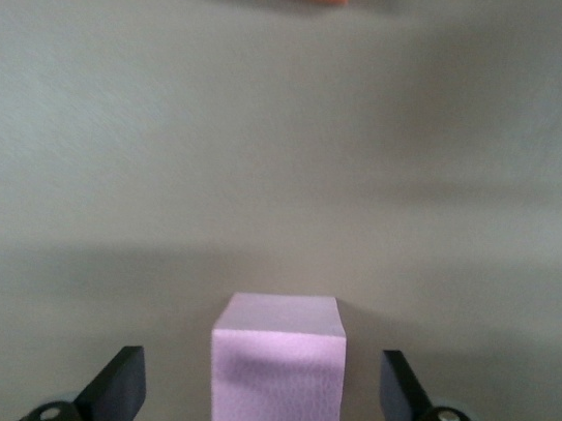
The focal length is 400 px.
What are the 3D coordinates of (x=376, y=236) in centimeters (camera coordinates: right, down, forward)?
(5.4, 1.5, 22.8)

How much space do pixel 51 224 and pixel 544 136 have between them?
289mm

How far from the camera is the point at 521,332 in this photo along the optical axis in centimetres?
22.4

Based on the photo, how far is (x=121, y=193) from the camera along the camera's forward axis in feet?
0.779

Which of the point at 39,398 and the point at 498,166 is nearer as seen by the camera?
the point at 498,166

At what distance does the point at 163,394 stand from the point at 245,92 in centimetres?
18.7

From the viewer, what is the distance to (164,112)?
0.765ft

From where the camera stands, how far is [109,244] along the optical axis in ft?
0.786

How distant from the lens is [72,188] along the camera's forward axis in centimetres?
23.9

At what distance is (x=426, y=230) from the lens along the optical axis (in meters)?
0.226

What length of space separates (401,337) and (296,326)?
3.13 inches

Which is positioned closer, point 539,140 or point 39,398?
point 539,140

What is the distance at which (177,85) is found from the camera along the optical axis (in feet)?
0.760

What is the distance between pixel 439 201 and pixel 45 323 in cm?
24.6

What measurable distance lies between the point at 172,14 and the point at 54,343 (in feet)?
0.685

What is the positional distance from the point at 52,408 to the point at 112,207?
14.9 cm

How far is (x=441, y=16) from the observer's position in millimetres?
219

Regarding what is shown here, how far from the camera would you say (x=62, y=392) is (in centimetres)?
24.6

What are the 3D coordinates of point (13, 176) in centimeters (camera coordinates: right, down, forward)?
(-16.0, -2.0, 24.2)

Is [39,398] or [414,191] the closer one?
[414,191]

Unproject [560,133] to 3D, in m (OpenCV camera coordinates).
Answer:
(0.154, -0.042, 0.217)
